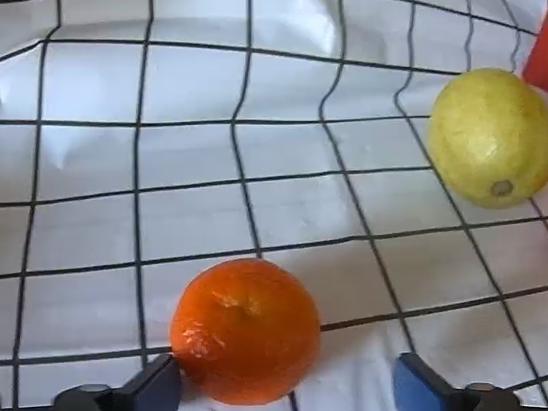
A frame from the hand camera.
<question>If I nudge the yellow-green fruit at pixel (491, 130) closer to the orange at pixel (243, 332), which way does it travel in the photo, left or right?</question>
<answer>left</answer>
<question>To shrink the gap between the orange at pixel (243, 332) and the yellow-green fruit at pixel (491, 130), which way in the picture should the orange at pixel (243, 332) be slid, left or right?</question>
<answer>right</answer>
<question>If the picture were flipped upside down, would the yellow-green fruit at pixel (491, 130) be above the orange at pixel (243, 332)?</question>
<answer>no</answer>
